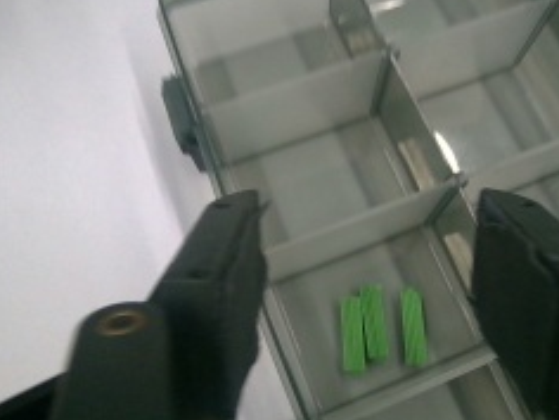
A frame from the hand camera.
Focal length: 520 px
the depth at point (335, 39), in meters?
Roughly 0.211 m from the viewpoint.
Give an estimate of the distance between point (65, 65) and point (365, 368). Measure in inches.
~6.6 in
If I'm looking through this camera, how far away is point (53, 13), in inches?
It's 8.8 in away.
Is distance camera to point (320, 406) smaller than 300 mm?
yes
